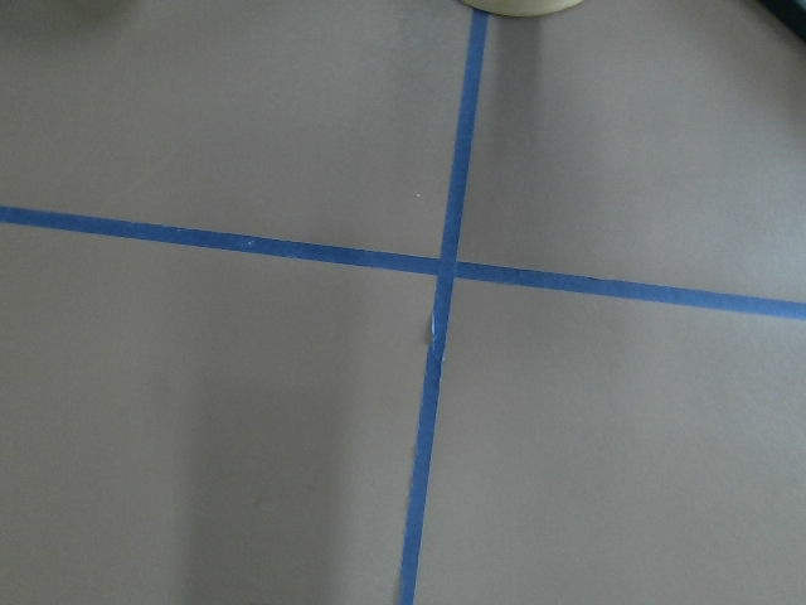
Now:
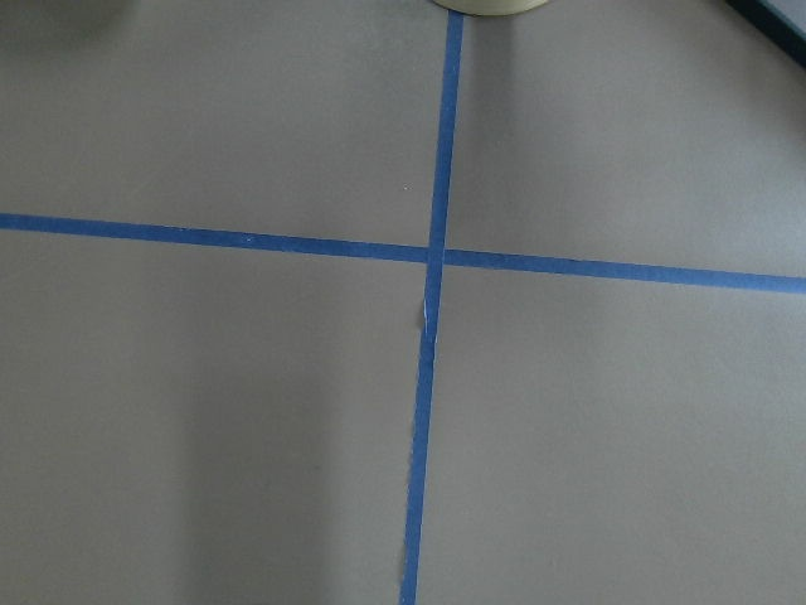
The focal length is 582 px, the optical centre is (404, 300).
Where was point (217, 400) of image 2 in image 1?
[209, 411]
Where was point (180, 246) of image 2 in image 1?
[178, 247]
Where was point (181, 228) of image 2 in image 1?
[180, 228]
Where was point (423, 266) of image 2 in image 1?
[433, 278]
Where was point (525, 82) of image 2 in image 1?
[550, 87]
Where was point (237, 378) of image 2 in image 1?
[231, 389]
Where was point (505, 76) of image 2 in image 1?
[529, 80]
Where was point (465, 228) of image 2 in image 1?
[479, 240]
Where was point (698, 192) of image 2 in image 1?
[730, 211]
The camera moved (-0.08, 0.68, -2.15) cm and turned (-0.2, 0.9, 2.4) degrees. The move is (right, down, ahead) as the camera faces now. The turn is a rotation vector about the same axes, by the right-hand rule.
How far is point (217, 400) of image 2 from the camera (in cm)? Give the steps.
In image 1: (209, 411)
Lens distortion: small
With the camera's turn undone = (209, 411) rotated by (0.2, -0.9, -2.4) degrees = (204, 418)
Parallax in y = 418 - 400 = 18 px
Pixels from centre = 418 - 300 = 118 px
Depth = (focal length × move down - pixels from centre × move ahead) / parallax = (582 × 0.68 - 118 × (-2.15)) / 18 = (395.76 - (-253.7)) / 18 = 649.46 / 18 = 36.1 cm
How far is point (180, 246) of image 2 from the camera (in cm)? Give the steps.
In image 1: (178, 247)
Lens distortion: small
With the camera's turn undone = (178, 247) rotated by (0.2, -0.9, -2.4) degrees = (165, 254)
Parallax in x = 165 - 180 = -15 px
Pixels from centre = 165 - 404 = -239 px
Depth = (focal length × move right - pixels from centre × move ahead) / parallax = (582 × (-0.08) - (-239) × (-2.15)) / (-15) = (-46.56 - 513.85) / (-15) = -560.41 / (-15) = 37.4 cm
